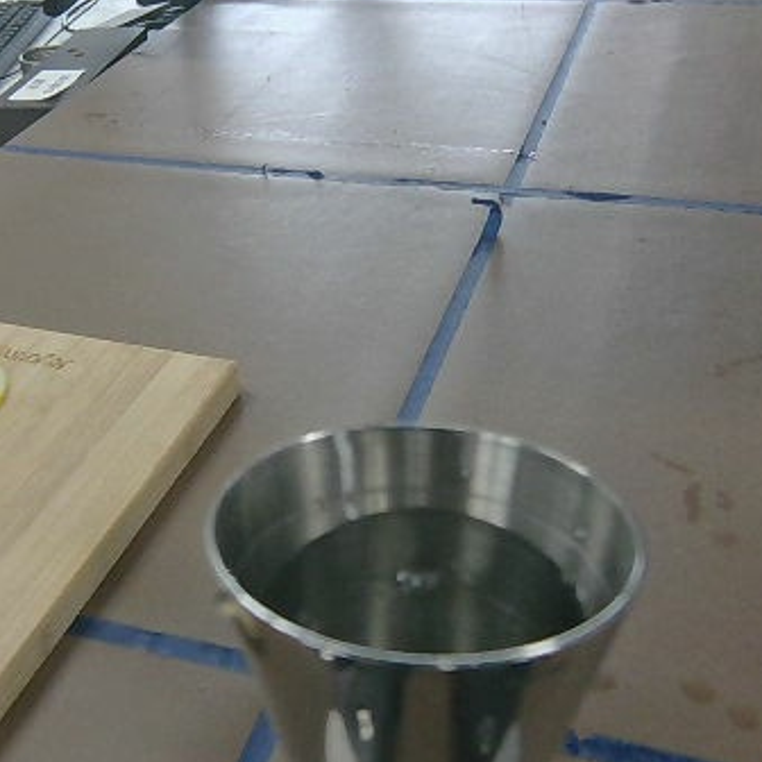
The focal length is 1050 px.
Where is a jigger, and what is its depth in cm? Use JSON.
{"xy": [427, 581], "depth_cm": 13.7}
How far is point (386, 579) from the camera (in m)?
0.138
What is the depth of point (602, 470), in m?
0.460
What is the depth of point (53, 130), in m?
0.842
